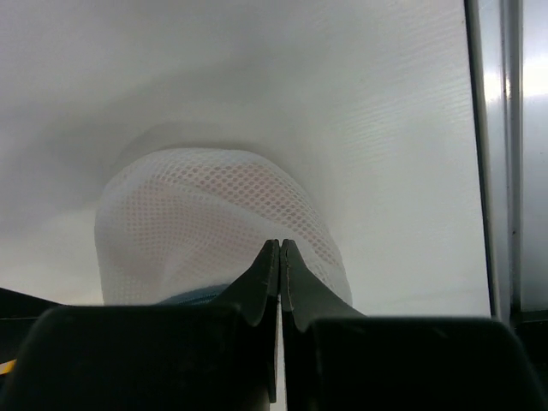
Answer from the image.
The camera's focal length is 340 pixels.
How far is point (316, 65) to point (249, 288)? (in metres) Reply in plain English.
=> Point (249, 288) lies at a distance from point (316, 65) of about 0.144 m.
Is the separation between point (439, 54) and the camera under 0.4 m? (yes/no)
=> yes
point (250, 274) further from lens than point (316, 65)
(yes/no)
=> no
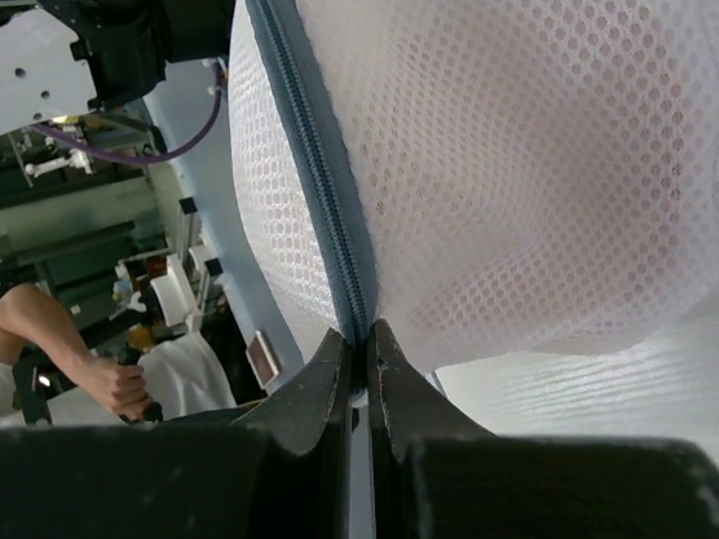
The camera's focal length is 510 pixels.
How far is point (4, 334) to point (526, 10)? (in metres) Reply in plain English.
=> Point (526, 10) lies at a distance from point (4, 334) of about 1.134 m.
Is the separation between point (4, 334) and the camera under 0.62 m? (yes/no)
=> no
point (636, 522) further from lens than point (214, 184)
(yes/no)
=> no
